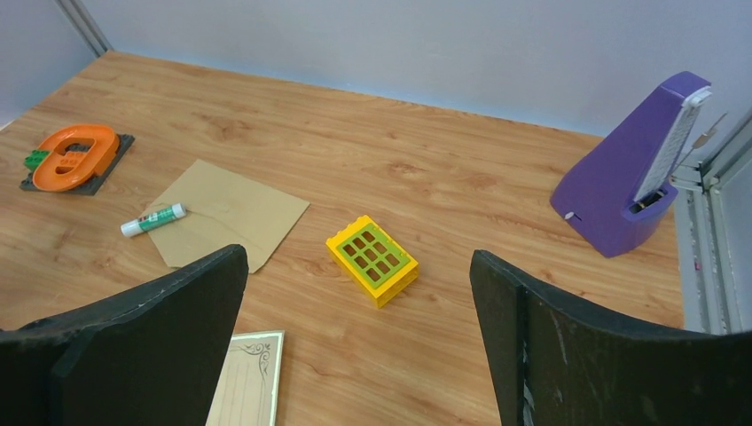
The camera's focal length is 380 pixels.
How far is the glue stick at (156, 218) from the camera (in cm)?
49.3
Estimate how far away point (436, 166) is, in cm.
56.6
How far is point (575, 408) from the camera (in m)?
0.072
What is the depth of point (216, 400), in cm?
39.2
